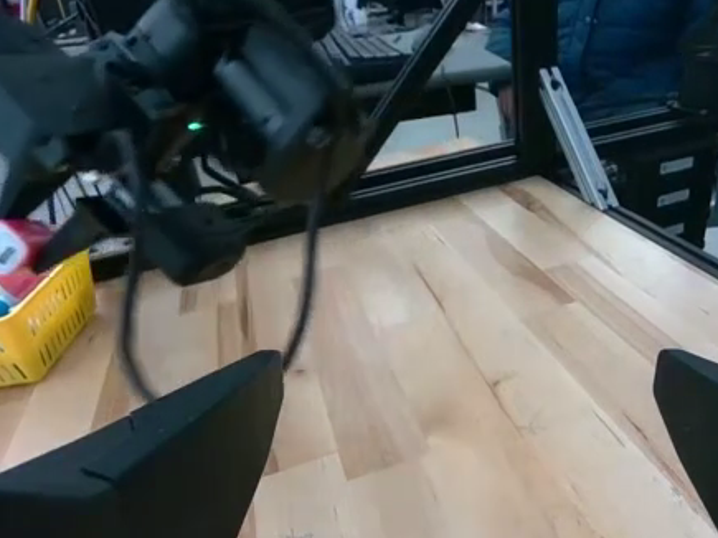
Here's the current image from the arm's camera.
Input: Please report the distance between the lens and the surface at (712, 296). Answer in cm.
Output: 32.3cm
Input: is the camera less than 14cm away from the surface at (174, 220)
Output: no
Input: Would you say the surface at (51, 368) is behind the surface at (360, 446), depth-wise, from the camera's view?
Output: yes
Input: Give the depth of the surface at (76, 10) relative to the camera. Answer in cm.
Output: 41.5cm
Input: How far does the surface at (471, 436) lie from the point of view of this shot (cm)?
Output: 26.3cm
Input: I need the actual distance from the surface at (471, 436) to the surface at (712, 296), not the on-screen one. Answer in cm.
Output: 19.6cm
